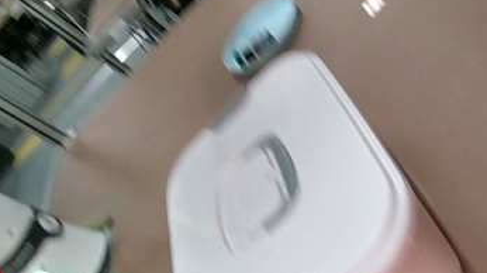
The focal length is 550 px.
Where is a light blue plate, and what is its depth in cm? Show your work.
Position in the image: (265, 31)
Edges: (224, 66), (296, 4)
Apparent size = sqrt((296 - 224)^2 + (66 - 4)^2) = 95 px
Actual size: about 18.3 cm
Depth = focal length * actual size / apparent size = 550 * 18.3 / 95 = 105.9 cm
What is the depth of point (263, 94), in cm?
56.6
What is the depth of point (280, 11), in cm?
102.6
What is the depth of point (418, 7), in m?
0.77
